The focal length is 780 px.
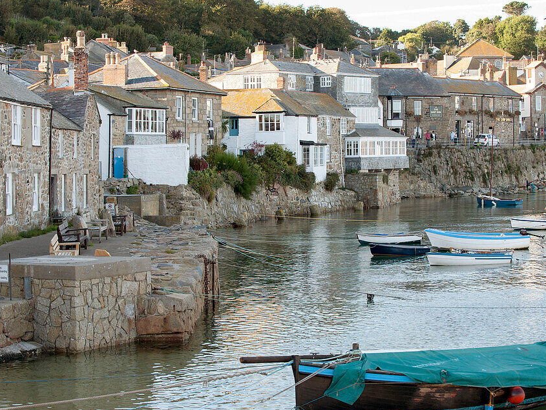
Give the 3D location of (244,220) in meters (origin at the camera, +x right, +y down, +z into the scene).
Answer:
(-2.06, 1.15, 56.51)

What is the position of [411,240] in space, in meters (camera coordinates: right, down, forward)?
(7.94, 2.02, 44.56)

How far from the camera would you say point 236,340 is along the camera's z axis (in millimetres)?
23244

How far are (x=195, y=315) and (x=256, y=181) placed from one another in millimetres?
34575

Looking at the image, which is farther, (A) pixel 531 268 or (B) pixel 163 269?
(A) pixel 531 268

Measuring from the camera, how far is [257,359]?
1501 cm

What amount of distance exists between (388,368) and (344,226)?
1622 inches

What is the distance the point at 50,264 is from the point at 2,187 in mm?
10312

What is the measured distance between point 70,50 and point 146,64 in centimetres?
613

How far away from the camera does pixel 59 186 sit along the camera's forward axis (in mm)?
35483

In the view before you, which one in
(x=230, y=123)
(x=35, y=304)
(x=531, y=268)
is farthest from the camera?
(x=230, y=123)

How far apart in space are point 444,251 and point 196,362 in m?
25.7

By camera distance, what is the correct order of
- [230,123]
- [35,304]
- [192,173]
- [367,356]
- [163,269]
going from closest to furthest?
1. [367,356]
2. [35,304]
3. [163,269]
4. [192,173]
5. [230,123]

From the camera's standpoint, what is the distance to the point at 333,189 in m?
69.0

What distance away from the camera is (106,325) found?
20493 millimetres

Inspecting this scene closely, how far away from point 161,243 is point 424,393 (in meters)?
19.7

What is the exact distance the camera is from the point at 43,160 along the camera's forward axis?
1319 inches

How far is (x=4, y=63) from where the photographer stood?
52.5m

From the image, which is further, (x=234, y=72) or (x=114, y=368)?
(x=234, y=72)

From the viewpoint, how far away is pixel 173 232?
3884 cm

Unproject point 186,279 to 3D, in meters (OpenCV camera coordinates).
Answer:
(-2.80, 2.42, 25.18)

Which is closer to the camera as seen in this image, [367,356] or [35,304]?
[367,356]

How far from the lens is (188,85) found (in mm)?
58208
